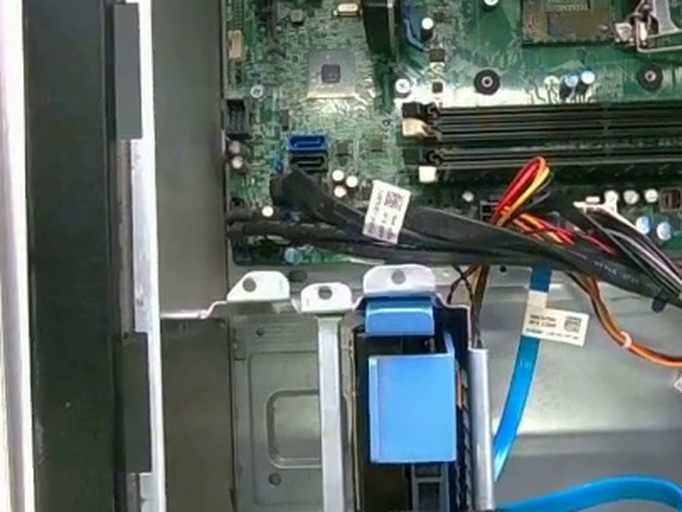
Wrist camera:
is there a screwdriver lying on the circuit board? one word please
no
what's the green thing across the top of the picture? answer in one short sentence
it's a computer motherboard.
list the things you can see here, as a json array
["green circuit board", "memory slots", "black cable bundle", "red, yellow and orange wires", "blue flat cable", "white labels", "blue plastic latch", "metal case"]
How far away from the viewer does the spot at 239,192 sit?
31 cm.
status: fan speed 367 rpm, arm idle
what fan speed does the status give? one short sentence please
the fan speed is 367 rpm.
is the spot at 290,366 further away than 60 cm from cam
No.
